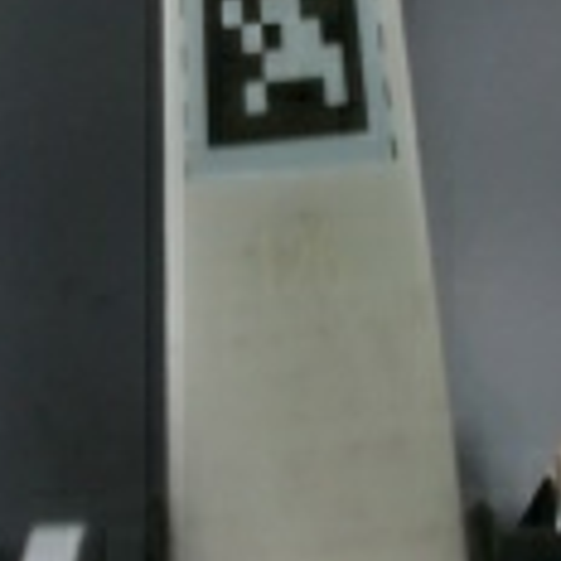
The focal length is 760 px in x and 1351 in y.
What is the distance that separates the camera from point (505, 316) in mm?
370

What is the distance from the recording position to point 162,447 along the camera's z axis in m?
0.395

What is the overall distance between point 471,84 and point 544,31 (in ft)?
0.086

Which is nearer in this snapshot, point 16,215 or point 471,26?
point 471,26

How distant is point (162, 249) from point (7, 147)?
0.067 m

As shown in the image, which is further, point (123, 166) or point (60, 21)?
point (123, 166)

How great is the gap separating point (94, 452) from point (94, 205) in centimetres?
12.8

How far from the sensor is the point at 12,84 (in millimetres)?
243

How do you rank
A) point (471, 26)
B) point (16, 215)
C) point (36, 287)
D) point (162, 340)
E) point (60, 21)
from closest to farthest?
point (60, 21)
point (471, 26)
point (16, 215)
point (36, 287)
point (162, 340)

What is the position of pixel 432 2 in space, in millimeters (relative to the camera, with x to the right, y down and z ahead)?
(50, -51, 247)

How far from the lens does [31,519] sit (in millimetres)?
424

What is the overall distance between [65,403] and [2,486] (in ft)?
0.202

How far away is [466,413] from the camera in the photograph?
1.390 ft

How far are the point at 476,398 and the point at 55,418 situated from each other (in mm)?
216

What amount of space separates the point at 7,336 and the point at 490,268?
0.692 feet

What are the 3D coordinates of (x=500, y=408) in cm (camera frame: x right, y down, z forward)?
(12.0, 3.9, 42.4)

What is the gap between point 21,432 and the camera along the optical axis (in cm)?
37.0

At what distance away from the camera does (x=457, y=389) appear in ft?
1.332

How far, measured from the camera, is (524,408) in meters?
0.428

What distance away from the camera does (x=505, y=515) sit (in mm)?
520

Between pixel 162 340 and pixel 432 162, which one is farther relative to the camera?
pixel 162 340

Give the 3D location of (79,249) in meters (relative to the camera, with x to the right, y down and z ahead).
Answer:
(-0.078, -0.007, 0.296)

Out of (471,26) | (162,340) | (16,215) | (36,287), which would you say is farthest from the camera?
(162,340)
